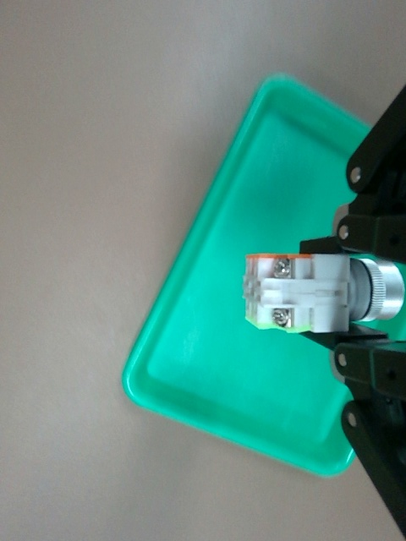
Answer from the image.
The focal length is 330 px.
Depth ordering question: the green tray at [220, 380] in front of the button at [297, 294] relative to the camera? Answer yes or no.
no
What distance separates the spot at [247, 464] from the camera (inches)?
13.3 inches
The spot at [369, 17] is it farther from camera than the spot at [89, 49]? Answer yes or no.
yes
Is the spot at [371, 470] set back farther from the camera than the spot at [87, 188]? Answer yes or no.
no
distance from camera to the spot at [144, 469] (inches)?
12.5 inches
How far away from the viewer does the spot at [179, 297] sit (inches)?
12.6 inches
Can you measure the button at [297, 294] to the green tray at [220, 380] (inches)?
9.2 inches
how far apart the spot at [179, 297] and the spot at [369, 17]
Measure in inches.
14.4 inches
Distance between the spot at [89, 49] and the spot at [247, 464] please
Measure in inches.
17.2 inches
